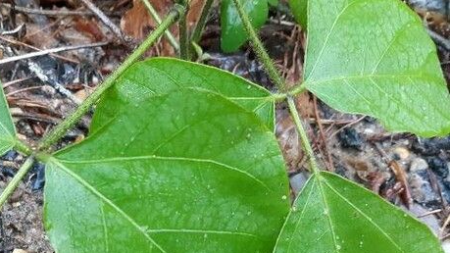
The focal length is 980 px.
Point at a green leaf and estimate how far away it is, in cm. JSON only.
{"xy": [169, 224], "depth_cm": 28.9}
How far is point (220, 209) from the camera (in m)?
0.294
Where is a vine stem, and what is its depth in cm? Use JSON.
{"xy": [275, 78], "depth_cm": 31.8}
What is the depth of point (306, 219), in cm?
30.3
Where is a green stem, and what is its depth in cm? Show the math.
Position in the image: (109, 81)
Edges: (40, 150), (179, 9)
Size in pixels = sqrt((179 - 40)^2 + (150 - 9)^2) = 198 px
Real size: about 6.2 cm
Distance = focal length * real size / size in pixels = 980 * 6.2 / 198 = 30.7 cm
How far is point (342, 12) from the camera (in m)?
0.313
